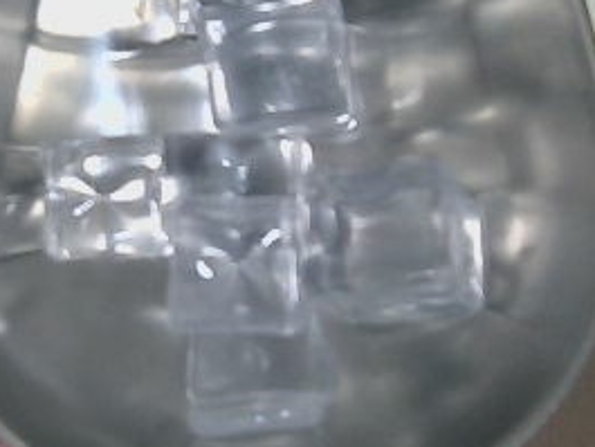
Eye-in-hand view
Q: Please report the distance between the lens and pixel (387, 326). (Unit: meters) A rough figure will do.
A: 0.15m
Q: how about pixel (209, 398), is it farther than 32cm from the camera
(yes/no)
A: no
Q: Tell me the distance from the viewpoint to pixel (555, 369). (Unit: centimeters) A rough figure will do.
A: 14cm
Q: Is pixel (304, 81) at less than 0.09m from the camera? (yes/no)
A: no
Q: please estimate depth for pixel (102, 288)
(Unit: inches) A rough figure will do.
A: 6in
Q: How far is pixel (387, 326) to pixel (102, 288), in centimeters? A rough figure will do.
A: 4cm
